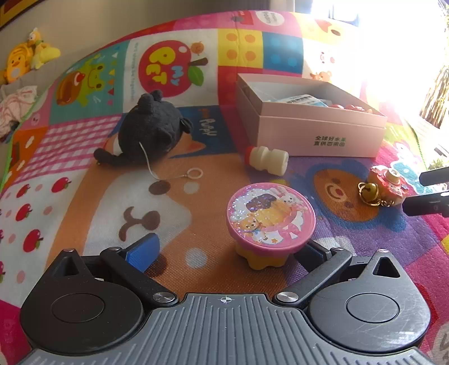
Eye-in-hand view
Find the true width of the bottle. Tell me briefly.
The true width of the bottle is 22 mm.

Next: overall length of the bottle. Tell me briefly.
Taking its longest dimension, the bottle measures about 42 mm.

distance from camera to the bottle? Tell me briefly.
The depth of the bottle is 212 mm.

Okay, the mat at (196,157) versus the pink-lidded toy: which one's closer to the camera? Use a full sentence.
Looking at the mat and the pink-lidded toy, the camera sits closer to the pink-lidded toy.

